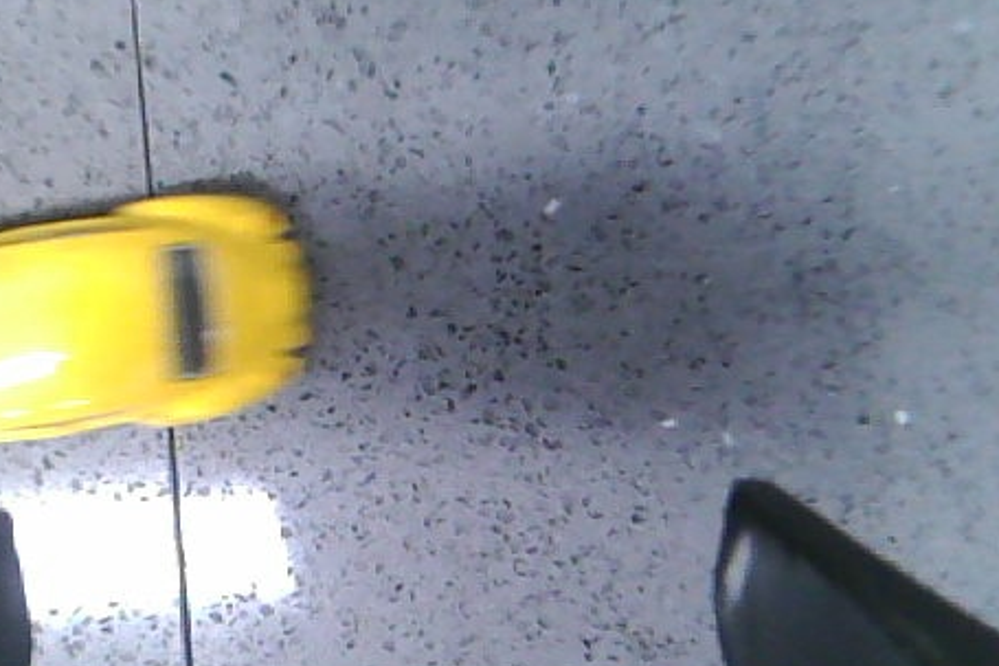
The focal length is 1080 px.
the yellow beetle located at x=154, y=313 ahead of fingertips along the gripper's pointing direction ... 4.1 in.
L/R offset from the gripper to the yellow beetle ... 1.8 in left.
